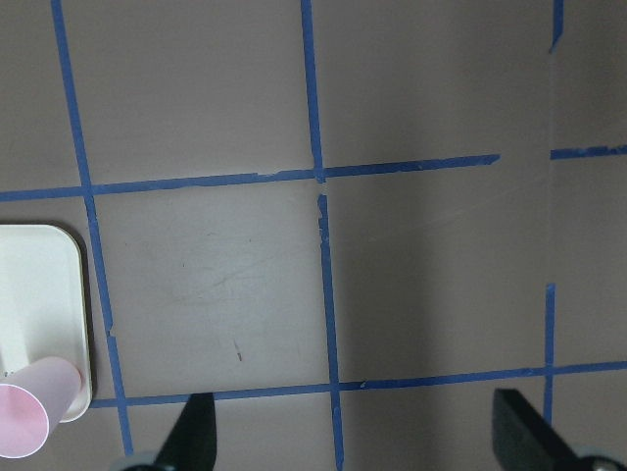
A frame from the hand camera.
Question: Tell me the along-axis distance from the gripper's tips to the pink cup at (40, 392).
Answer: 25.5 centimetres

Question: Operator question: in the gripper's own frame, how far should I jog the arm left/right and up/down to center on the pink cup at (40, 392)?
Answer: left: 27.5 centimetres, down: 11.9 centimetres

